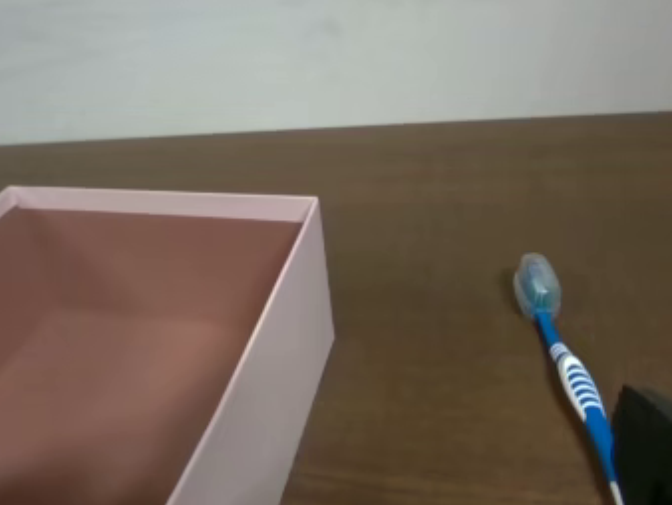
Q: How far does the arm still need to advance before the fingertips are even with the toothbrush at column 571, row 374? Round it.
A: approximately 17 cm
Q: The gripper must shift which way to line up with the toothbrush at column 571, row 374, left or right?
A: right
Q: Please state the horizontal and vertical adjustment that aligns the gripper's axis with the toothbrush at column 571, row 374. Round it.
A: right: 14 cm and down: 13 cm
